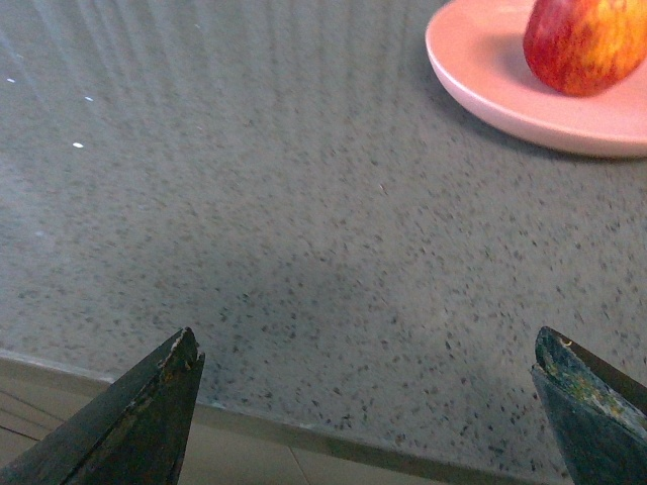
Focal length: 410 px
(1) What would it take, sideways and vertically, for the arm to point at the plate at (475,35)?
Solution: right by 10.7 cm / up by 5.7 cm
(2) In tool terms, how much left/right and up/down until the tool tip points at the apple?
Solution: right by 13.2 cm / up by 5.6 cm
